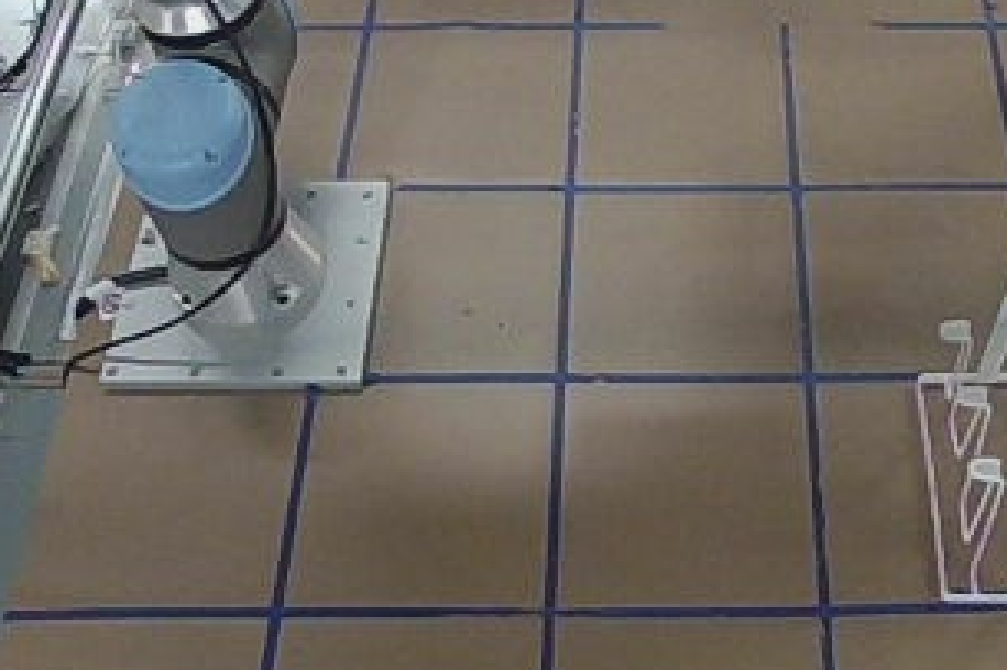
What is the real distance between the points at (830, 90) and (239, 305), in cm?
67.5
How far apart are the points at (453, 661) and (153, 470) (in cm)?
34.7
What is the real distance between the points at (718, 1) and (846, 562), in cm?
73.0
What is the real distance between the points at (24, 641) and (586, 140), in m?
0.740
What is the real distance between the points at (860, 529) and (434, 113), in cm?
66.6
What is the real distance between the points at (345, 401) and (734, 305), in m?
0.392
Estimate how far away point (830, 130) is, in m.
1.340
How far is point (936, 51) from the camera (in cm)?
139.5
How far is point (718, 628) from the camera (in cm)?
105.4
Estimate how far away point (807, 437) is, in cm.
114.6
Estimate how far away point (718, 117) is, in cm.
134.8
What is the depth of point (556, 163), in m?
1.313
